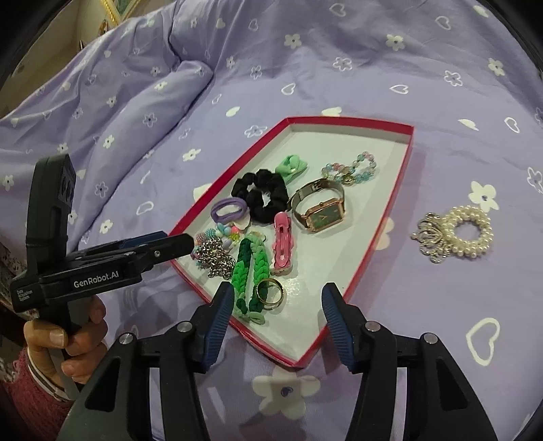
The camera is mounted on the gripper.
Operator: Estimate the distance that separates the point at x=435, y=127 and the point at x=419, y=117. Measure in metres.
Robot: ~0.033 m
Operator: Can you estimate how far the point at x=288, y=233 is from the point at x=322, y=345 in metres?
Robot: ~0.102 m
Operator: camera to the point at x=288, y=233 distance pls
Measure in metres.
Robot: ~0.191 m
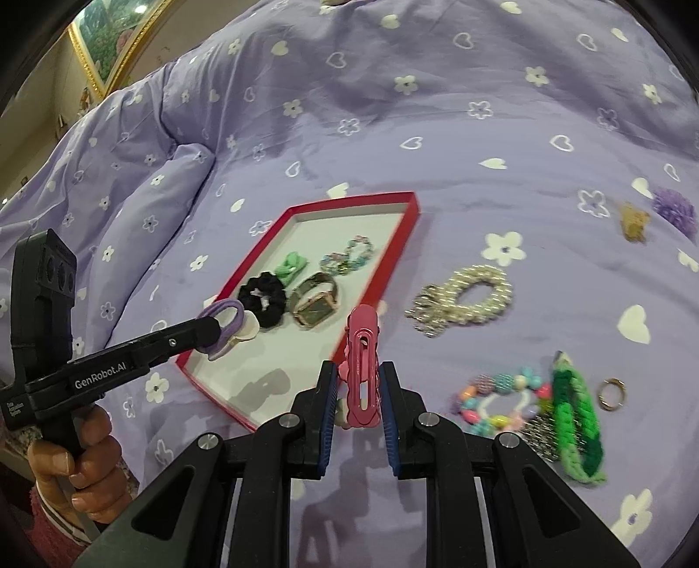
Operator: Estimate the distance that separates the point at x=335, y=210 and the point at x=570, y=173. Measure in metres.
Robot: ~0.335 m
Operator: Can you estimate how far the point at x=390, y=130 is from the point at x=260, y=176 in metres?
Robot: ~0.300 m
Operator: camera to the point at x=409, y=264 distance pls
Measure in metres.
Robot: ~0.259 m
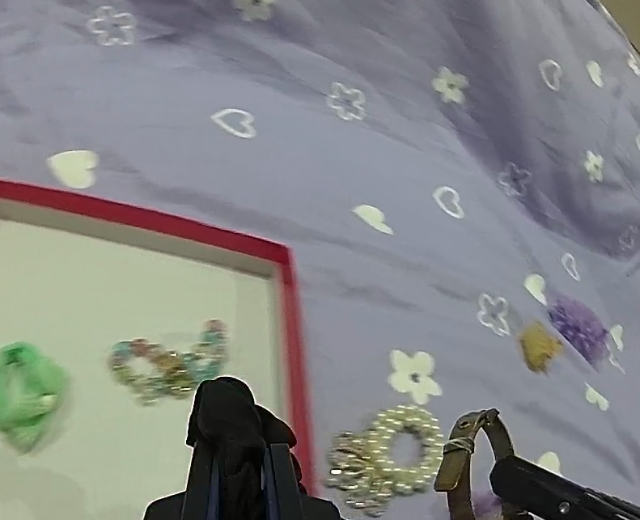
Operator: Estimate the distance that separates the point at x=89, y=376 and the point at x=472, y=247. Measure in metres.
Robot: ~0.395 m
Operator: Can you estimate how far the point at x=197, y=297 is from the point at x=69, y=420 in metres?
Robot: ~0.116 m
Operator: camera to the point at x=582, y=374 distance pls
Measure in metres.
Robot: ~0.453 m
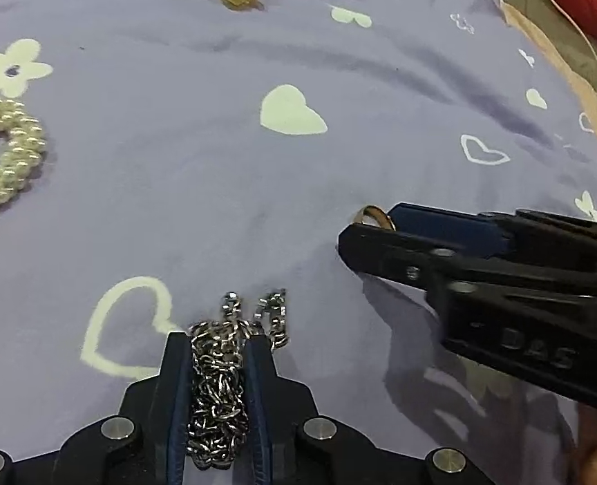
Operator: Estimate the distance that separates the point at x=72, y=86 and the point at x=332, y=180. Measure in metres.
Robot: ~0.133 m
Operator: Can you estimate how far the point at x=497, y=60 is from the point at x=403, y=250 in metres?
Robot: ~0.521 m
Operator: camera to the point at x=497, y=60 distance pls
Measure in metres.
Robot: ~0.525 m
